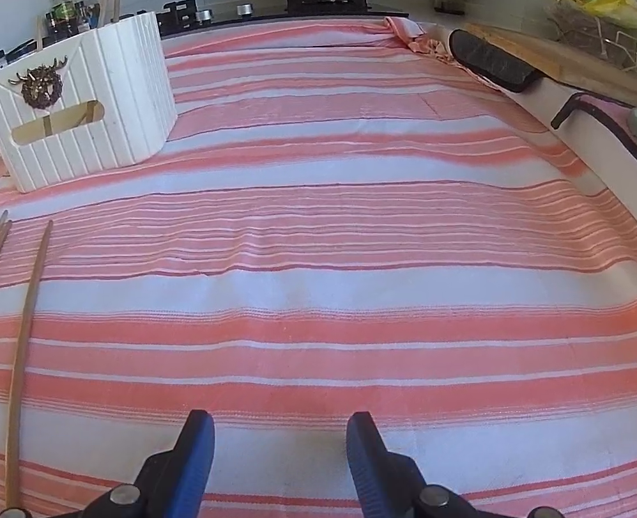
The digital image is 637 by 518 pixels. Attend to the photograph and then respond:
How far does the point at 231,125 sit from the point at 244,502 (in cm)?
30.9

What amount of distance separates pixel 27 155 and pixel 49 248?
4.93 inches

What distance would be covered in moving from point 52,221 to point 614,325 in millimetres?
357

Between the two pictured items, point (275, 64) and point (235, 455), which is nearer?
point (235, 455)

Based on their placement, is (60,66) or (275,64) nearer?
(60,66)

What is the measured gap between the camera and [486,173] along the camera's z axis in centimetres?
25.4

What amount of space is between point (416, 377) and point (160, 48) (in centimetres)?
35.6

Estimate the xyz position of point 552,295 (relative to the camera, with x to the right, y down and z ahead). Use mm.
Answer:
(116, 14, 169)

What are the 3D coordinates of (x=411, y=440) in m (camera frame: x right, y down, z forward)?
(0.033, 0.060, 0.121)

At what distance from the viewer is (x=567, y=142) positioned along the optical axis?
0.919 ft

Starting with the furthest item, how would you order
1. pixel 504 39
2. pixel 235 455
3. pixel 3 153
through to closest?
pixel 504 39 → pixel 3 153 → pixel 235 455

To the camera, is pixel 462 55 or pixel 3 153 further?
pixel 462 55

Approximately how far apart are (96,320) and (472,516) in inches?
6.90

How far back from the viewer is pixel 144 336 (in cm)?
15.8

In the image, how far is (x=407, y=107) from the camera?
351 mm

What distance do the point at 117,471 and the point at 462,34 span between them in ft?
2.031

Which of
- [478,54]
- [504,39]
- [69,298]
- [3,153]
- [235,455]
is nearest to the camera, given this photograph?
[235,455]

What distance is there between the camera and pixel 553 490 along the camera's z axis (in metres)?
0.099

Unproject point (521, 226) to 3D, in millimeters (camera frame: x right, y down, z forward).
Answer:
(120, -23, 210)

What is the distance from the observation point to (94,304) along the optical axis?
0.175 meters

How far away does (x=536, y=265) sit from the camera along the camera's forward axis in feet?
0.608

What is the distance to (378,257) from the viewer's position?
0.192 meters

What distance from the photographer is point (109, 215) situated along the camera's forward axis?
0.778 ft
